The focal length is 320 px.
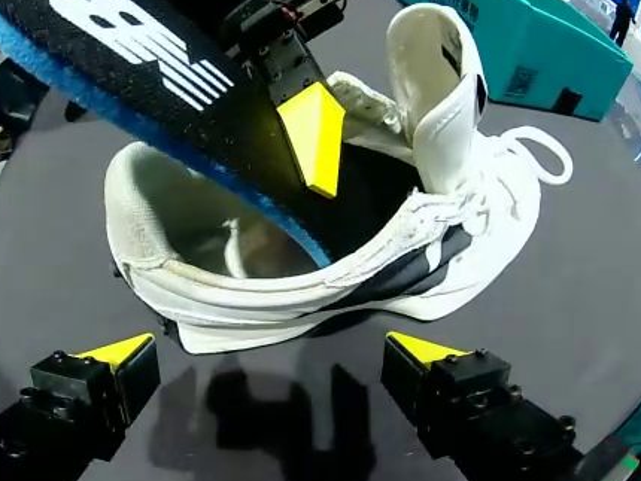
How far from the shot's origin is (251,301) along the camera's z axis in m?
0.12

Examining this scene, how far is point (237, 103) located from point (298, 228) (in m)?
0.04

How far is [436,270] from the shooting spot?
6.33 inches

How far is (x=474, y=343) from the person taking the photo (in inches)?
7.76

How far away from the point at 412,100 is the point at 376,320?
13.4 centimetres

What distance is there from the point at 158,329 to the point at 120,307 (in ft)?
0.12

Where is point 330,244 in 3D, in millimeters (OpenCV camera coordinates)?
(4, 2, 113)

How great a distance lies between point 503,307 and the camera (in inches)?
8.27

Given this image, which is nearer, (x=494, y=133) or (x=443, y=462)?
(x=443, y=462)

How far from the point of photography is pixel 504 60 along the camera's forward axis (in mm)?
279

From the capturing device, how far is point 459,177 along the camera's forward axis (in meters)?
0.12

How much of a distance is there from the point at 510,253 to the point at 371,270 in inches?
4.87

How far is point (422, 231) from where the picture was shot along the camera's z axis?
0.387 ft

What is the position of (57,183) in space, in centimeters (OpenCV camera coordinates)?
(-25.9, -5.5, 23.0)

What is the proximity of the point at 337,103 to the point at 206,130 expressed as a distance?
0.221 ft

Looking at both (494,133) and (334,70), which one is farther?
(334,70)

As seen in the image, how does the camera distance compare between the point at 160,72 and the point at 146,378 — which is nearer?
the point at 160,72

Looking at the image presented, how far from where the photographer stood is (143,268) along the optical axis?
4.27 inches

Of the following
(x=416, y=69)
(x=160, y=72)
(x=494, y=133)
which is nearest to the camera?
(x=160, y=72)

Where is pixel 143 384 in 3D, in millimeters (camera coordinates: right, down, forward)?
(-59, 52, 89)

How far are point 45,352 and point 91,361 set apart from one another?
0.18 metres

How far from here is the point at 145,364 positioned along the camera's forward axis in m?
0.09

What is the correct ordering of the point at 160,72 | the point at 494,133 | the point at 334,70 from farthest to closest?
the point at 334,70
the point at 494,133
the point at 160,72
